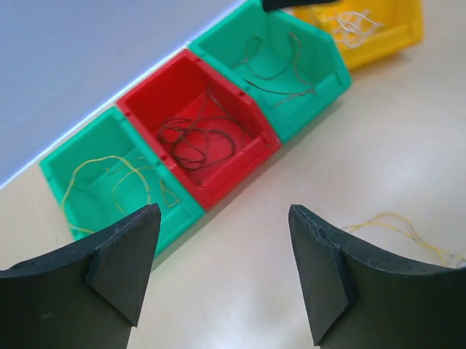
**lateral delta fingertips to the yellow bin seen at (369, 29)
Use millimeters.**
right by 202

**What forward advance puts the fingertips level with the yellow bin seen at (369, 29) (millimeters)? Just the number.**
343

